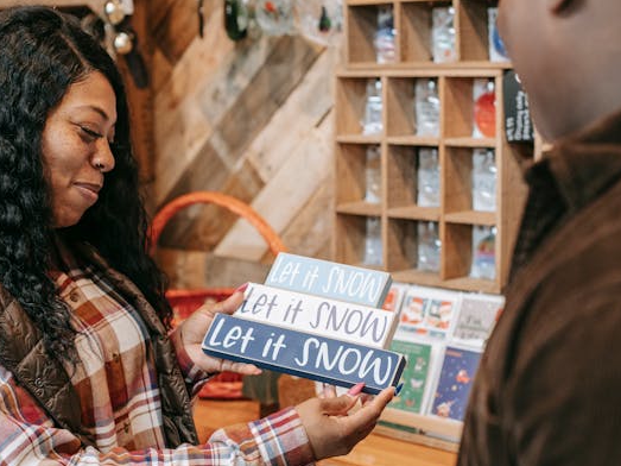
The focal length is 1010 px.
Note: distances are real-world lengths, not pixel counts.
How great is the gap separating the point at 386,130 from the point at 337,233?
1.09 feet

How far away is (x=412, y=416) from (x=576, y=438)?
1731 mm

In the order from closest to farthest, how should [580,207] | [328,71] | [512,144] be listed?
[580,207], [512,144], [328,71]

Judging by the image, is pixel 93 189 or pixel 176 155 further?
pixel 176 155

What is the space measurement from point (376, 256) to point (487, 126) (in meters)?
0.51

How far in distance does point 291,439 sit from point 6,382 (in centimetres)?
43

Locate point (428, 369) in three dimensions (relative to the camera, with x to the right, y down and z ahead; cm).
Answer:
(28, 32, 243)

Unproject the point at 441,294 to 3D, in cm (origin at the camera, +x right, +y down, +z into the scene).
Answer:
(33, 16, 258)

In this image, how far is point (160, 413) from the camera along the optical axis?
1781 millimetres

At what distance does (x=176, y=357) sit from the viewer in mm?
1876

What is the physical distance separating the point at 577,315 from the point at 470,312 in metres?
1.84

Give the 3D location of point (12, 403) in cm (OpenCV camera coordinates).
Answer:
(-42, 24, 142)

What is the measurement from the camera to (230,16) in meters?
3.12

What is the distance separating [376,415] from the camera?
156cm

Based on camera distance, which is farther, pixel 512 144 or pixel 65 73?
pixel 512 144

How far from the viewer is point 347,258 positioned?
2.84 metres

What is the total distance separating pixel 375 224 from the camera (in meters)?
2.87

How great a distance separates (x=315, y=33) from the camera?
3.09 meters

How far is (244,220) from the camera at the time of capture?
136 inches

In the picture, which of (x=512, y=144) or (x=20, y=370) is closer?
(x=20, y=370)

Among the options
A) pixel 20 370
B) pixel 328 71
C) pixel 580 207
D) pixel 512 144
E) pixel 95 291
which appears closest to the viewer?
pixel 580 207

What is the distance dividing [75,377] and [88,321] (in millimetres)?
134

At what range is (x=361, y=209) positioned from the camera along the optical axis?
2.77m
